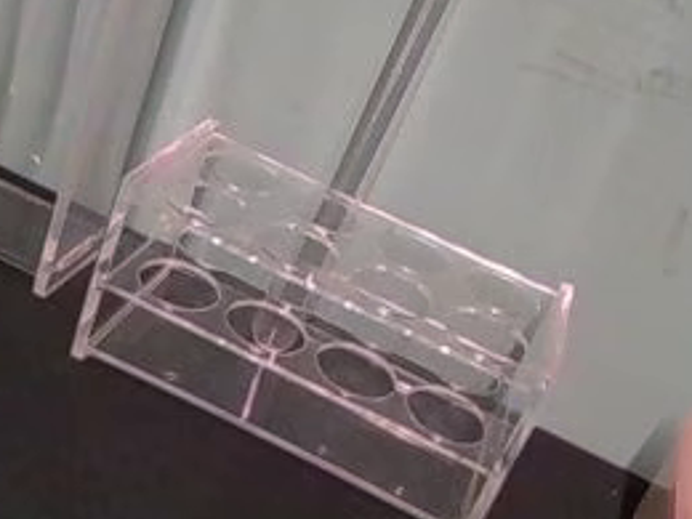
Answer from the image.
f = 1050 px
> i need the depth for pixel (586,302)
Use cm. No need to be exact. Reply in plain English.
The depth of pixel (586,302) is 41 centimetres.
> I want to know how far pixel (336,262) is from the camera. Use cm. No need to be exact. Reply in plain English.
Pixel (336,262) is at a depth of 42 centimetres.
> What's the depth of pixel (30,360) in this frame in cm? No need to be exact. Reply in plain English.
The distance from the camera to pixel (30,360) is 36 centimetres.
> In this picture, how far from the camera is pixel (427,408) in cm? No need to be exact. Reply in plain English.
The camera depth at pixel (427,408) is 41 centimetres.
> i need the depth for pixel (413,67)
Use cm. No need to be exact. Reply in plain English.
The range from the camera to pixel (413,67) is 40 centimetres.
